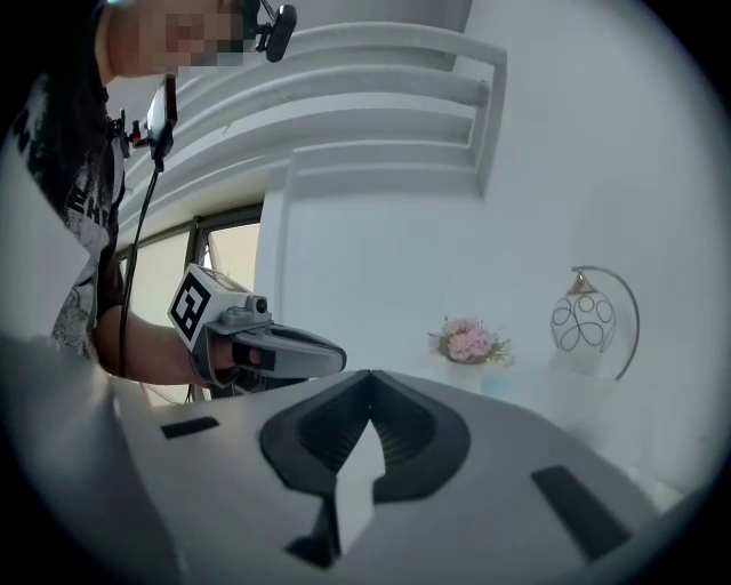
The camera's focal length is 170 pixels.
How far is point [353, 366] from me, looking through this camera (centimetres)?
66.1 cm

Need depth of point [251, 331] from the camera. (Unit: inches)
6.3 in

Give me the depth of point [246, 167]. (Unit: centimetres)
72.0 cm

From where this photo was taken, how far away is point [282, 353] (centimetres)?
14.1 cm

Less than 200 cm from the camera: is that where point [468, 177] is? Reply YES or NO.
YES

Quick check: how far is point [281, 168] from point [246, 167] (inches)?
10.2 in

